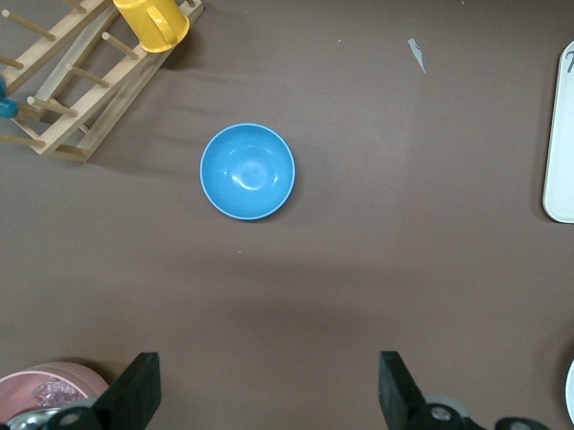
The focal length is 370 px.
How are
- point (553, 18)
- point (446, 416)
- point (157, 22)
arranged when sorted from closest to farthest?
1. point (446, 416)
2. point (157, 22)
3. point (553, 18)

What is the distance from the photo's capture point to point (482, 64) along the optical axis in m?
0.534

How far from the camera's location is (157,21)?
0.458 meters

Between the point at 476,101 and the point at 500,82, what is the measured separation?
0.043 m

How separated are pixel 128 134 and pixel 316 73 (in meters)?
0.304

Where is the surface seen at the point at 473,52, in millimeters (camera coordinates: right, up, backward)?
(273, 237, -533)

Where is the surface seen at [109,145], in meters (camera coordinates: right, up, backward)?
(-0.278, 0.110, -0.586)

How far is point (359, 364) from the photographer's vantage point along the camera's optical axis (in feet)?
1.898

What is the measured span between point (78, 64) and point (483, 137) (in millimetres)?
622

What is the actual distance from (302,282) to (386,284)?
0.130m

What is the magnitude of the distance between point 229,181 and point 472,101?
37.8 cm

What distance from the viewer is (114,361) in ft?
2.004

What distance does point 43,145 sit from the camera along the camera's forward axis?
496mm

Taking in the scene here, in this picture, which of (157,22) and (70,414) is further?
(157,22)

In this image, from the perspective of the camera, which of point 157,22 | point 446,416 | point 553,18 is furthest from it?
point 553,18

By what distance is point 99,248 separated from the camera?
0.599m

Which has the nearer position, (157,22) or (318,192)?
(157,22)

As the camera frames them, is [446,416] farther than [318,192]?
No

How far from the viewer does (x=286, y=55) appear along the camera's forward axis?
55.5 cm

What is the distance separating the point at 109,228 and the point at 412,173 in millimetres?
480

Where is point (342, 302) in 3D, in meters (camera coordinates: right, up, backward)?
(0.087, -0.136, -0.574)

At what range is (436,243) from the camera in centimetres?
55.7

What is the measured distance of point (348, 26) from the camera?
0.545 m
